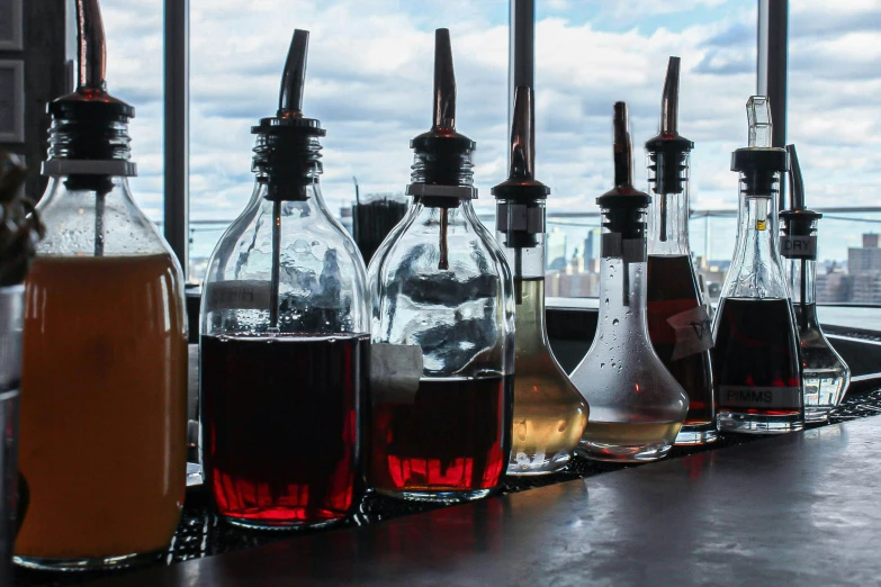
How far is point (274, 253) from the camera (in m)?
0.507
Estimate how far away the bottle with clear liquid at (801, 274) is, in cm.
96.2
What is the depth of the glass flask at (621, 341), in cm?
70.0
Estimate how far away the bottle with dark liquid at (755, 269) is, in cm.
82.0
